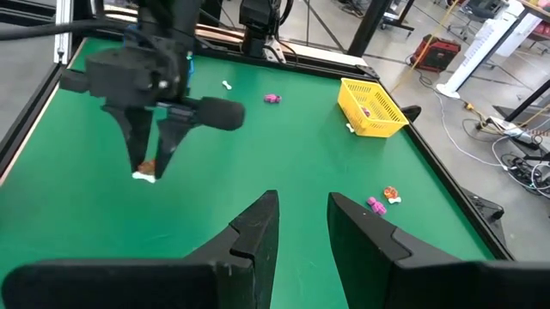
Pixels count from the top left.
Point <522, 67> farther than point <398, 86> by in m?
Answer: 1.21 m, approximately.
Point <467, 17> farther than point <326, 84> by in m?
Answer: 3.80 m, approximately.
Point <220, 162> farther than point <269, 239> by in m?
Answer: 0.36 m, approximately.
